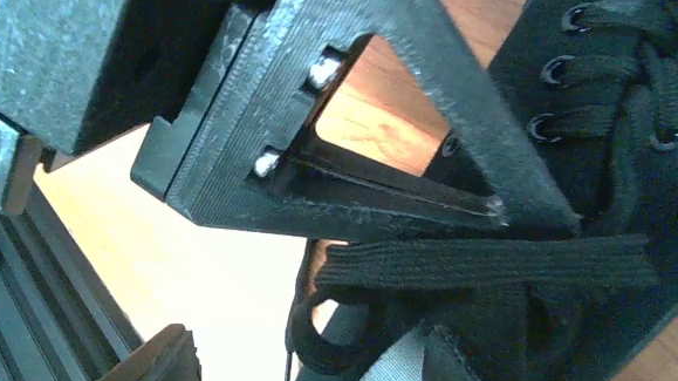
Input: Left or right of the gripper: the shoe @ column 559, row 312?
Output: right
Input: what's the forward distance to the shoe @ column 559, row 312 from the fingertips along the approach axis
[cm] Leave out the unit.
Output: 1.4
